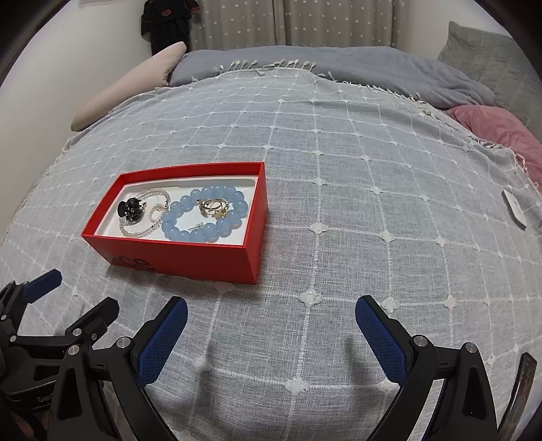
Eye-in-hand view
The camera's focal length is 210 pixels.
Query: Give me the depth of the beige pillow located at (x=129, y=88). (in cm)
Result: Approx. 55.6 cm.
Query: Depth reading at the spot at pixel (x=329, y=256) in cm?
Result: Approx. 18.1 cm.
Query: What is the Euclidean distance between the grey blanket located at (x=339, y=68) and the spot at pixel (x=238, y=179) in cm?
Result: Approx. 67.0 cm.
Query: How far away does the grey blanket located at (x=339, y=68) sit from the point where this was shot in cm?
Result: Approx. 50.7 cm.
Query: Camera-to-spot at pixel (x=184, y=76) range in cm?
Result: Approx. 60.8 cm.
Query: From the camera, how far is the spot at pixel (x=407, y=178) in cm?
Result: Approx. 23.8 cm.
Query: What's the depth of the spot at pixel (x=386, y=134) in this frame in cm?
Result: Approx. 30.7 cm.
